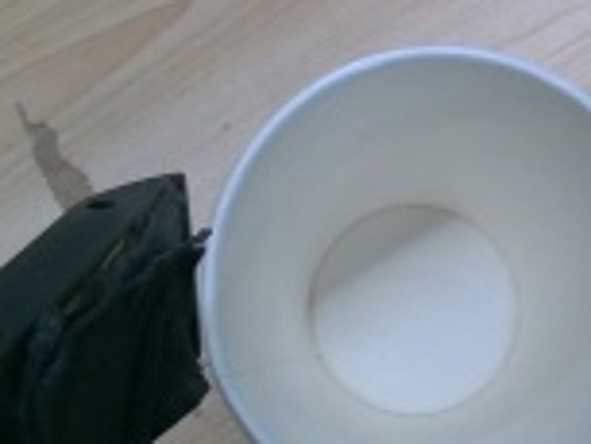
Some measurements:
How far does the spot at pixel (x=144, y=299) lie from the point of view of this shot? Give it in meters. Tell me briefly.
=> Estimated at 0.087 m.
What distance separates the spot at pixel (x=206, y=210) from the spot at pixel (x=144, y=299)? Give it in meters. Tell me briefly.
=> roughly 0.141 m
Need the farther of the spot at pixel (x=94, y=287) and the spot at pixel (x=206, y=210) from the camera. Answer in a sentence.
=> The spot at pixel (x=206, y=210), it's more distant.
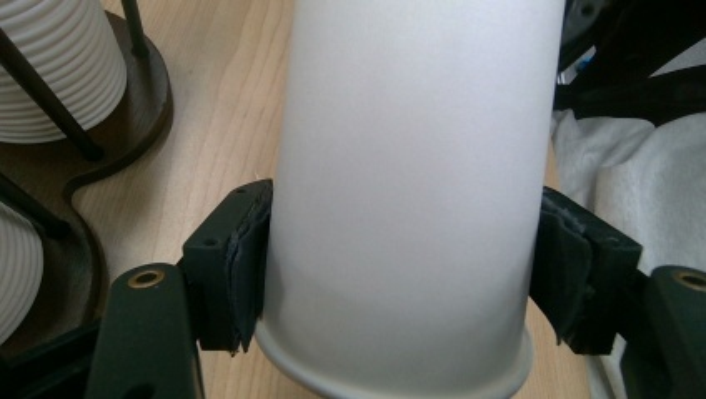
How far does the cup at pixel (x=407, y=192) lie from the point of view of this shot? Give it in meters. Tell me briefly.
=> Estimated at 0.061 m.
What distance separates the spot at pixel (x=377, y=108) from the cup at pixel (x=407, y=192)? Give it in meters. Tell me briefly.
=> roughly 0.015 m
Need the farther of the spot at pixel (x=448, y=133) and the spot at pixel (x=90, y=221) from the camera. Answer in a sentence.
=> The spot at pixel (x=90, y=221), it's more distant.
